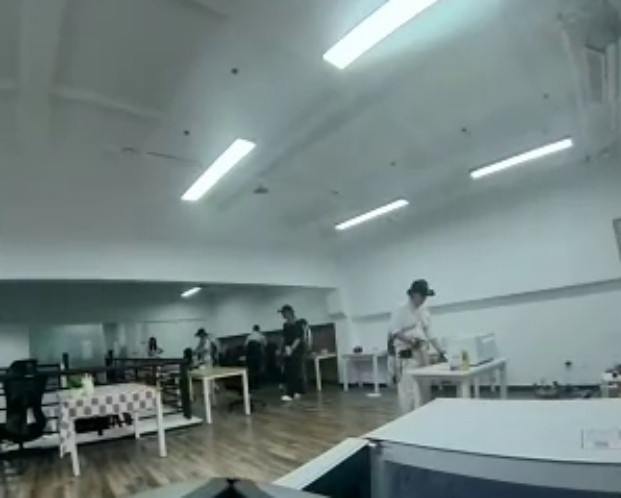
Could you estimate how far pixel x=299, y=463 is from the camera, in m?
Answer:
2.405 m
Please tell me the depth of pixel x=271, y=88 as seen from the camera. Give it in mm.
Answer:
3144 mm
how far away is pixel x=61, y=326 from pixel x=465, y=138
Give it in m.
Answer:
6.698 m
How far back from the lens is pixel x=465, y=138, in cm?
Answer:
406.2 cm
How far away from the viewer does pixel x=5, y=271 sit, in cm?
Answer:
273.6 cm
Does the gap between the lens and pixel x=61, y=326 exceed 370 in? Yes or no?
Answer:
no
